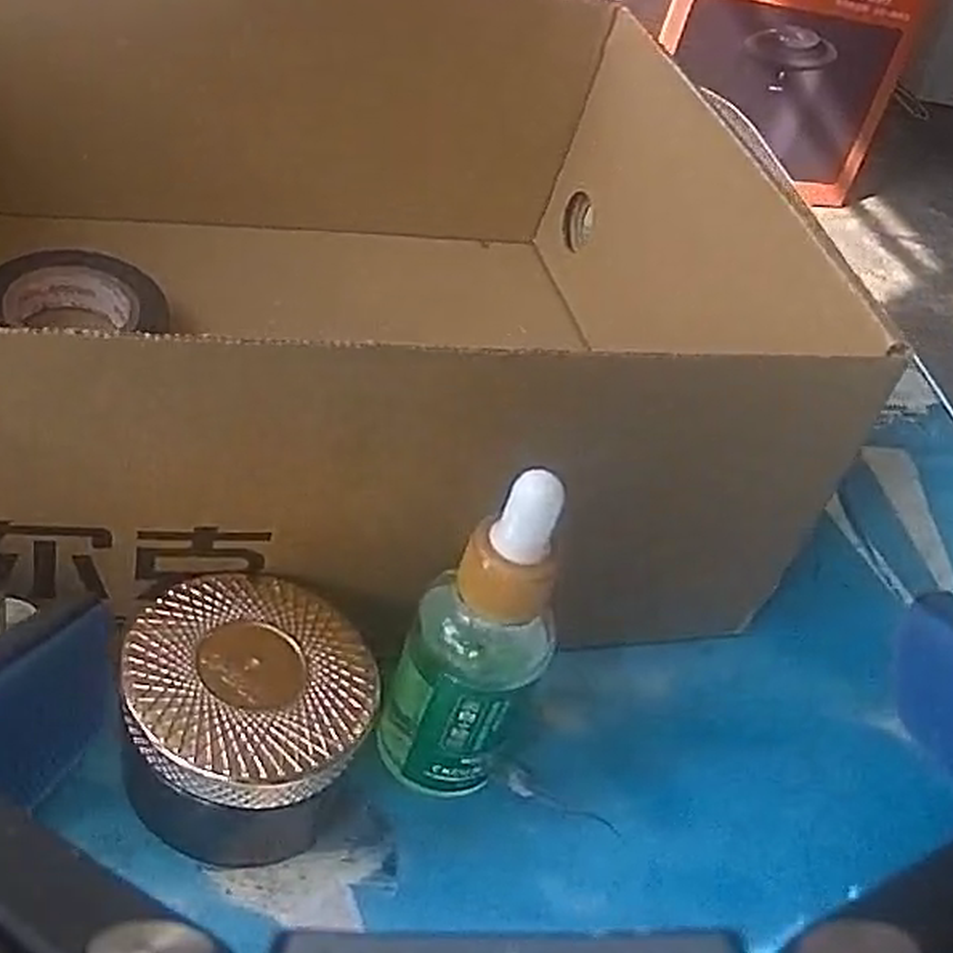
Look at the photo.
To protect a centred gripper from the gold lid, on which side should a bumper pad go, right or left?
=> left
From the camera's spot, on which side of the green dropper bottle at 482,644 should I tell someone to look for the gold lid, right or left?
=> left
